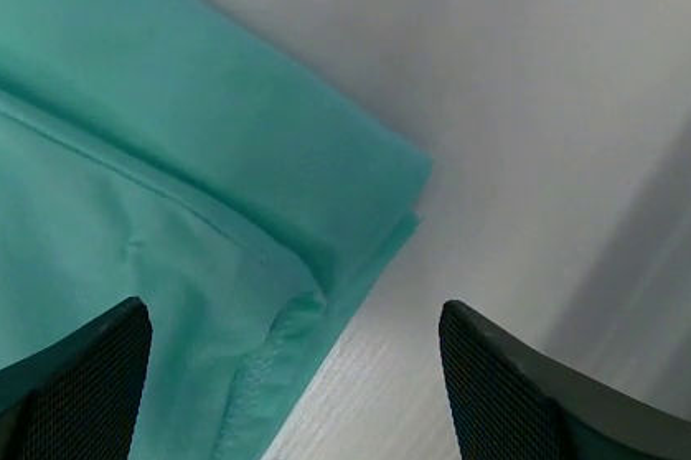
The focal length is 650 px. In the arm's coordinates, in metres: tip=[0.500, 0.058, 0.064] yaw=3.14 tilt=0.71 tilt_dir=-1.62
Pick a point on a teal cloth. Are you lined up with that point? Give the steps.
Teal cloth: at (27, 137)
Where the gripper would land if lowered straight down: (287, 281)
Gap right in the picture ≈ -0.073 m
Gap up in the picture ≈ 0.040 m
Picture right, in the arm's axes = (cos(yaw), sin(yaw)) = (cos(3.14), sin(3.14)) = (-1.000, 0.002)
Picture up, in the arm's axes = (-sin(yaw), cos(yaw)) = (-0.002, -1.000)
Move = gap right × picture right + gap up × picture up = -0.073 × (-1.000, 0.002) + 0.040 × (-0.002, -1.000) = (0.073, -0.040) m
New position = tip + move = (0.500, 0.058) + (0.073, -0.040) = (0.573, 0.018) m
Length of the move = √(0.073² + (-0.040)²) = 0.083 m
Lined up (within 0.02 m)? 0.083 ≥ 0.02, so no
